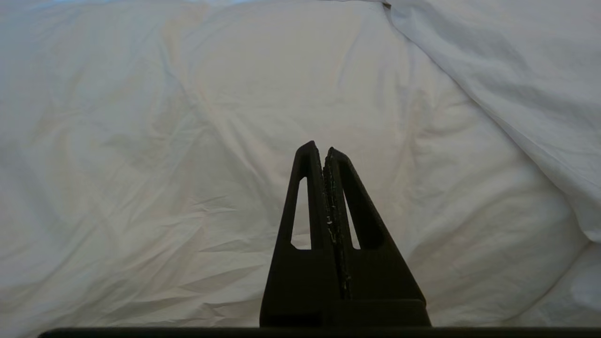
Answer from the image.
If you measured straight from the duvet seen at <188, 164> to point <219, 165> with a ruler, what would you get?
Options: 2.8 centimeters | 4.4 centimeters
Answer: 4.4 centimeters
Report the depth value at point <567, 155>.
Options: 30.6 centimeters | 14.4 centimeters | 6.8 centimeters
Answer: 30.6 centimeters
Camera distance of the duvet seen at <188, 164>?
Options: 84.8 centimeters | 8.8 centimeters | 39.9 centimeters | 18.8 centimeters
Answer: 39.9 centimeters
